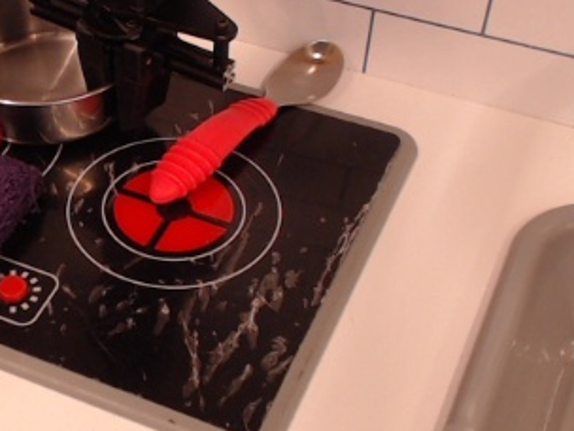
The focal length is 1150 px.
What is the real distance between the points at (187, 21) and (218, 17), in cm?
1.2
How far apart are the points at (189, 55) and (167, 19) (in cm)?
2.0
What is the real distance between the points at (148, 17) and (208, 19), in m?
0.03
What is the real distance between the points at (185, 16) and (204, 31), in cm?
1.2
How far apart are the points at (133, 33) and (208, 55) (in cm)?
3.5
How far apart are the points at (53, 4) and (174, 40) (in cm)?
5.9
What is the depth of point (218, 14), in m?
0.47
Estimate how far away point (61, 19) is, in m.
0.51
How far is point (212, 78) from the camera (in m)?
0.48
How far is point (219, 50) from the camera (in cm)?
46.7
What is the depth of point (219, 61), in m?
0.47
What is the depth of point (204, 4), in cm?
47.1
